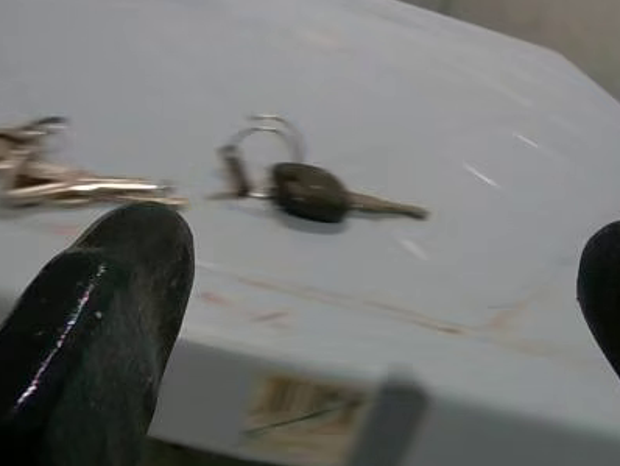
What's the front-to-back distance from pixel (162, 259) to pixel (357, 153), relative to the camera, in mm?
Seen from the camera, pixel (357, 153) lies further off than pixel (162, 259) by about 230 mm.
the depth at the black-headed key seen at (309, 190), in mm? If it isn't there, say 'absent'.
The scene depth at the black-headed key seen at (309, 190) is 249 mm.
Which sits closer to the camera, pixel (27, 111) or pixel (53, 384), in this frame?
In the depth comparison of pixel (27, 111) and pixel (53, 384), the closer one is pixel (53, 384).
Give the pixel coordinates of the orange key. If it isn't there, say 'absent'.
absent
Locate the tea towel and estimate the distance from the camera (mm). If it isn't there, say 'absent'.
absent
